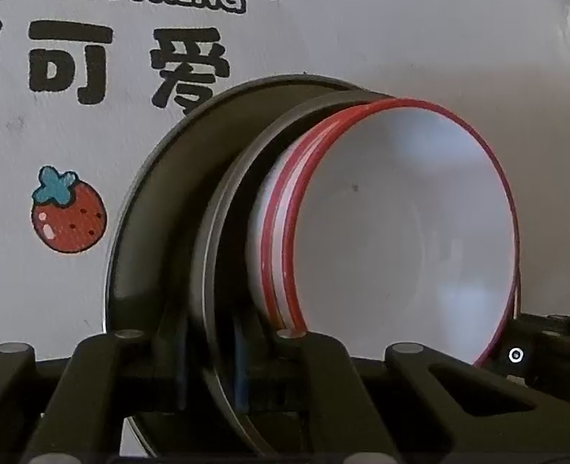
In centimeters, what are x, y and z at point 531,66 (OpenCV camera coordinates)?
(16.5, -10.3, 31.6)

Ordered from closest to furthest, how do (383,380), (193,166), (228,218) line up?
(383,380) < (228,218) < (193,166)

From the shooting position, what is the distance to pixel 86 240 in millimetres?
181

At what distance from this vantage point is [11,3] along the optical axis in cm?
17.1

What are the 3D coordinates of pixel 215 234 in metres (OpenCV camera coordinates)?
(-0.018, 0.001, 0.136)

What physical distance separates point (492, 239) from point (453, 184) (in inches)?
0.95

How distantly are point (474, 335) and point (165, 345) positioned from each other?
0.11 m

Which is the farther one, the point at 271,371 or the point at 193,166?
the point at 193,166

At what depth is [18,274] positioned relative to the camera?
0.552 feet

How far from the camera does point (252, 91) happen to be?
172mm

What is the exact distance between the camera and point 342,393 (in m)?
0.09

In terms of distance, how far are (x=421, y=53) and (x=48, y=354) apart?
0.23m

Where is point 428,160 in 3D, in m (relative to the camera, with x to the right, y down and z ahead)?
(0.046, -0.022, 0.167)

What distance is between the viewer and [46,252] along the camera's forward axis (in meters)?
0.17

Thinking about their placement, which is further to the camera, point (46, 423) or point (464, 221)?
point (464, 221)

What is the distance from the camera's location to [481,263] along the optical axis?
177 millimetres

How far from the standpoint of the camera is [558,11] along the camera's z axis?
1.129 feet

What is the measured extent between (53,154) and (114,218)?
0.03 m

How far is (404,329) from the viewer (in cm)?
17.6

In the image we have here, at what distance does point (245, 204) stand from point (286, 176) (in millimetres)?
13

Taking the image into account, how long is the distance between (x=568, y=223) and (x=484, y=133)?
9.5cm

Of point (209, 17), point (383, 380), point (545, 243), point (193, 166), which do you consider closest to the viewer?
point (383, 380)
